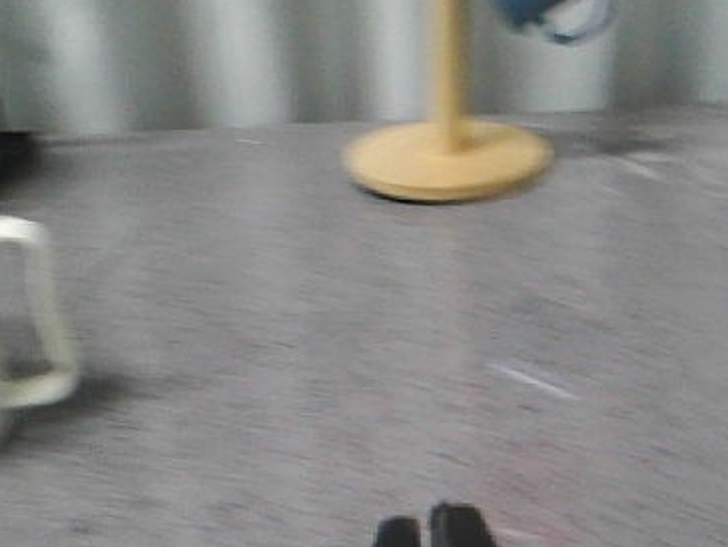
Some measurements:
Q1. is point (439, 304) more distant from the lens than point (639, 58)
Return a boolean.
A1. False

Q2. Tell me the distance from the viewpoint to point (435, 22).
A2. About 601 millimetres.

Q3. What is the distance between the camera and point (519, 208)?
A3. About 570 millimetres.

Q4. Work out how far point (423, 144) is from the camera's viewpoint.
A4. About 652 millimetres.

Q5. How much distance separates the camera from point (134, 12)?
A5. About 771 millimetres.

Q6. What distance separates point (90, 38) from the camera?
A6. About 777 millimetres.

